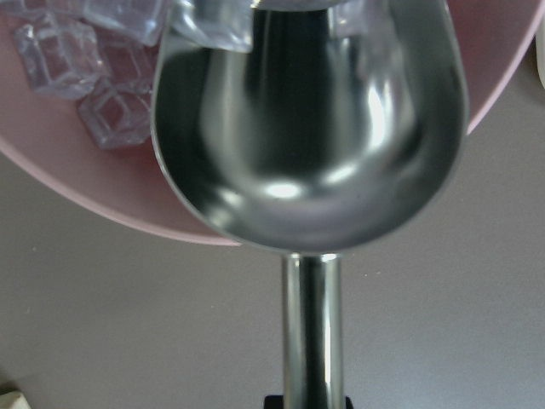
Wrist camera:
Which is nearer to us in this shot, the point at x=211, y=14 or the point at x=533, y=279?
The point at x=211, y=14, it seems.
what depth is the point at x=396, y=143 at
Close to 12.5 centimeters.
Please report the distance between the lens and the point at x=244, y=221.
The point at x=244, y=221 sits about 12.2 centimeters away.
the point at x=209, y=67 vs the point at x=316, y=274, which is further away
I think the point at x=209, y=67.
Range to the point at x=258, y=194?
12.6 centimeters.
